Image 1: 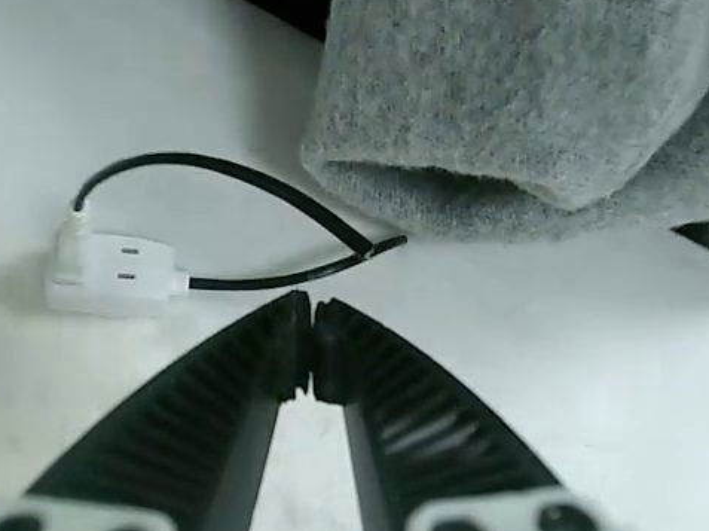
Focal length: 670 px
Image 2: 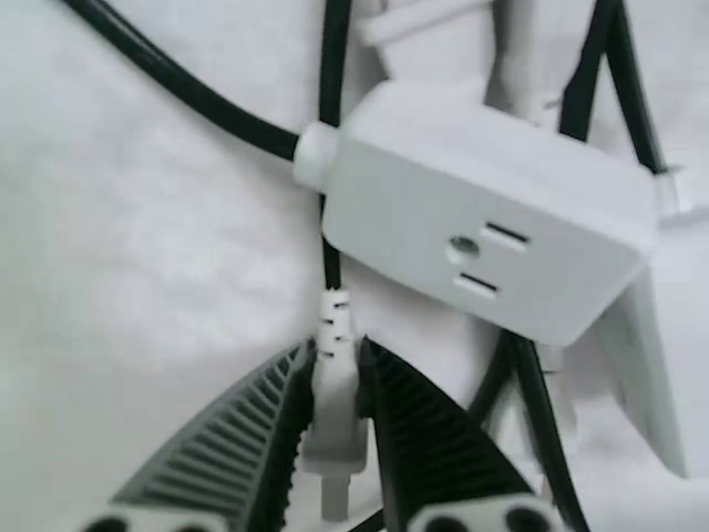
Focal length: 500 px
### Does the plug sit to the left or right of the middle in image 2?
Right.

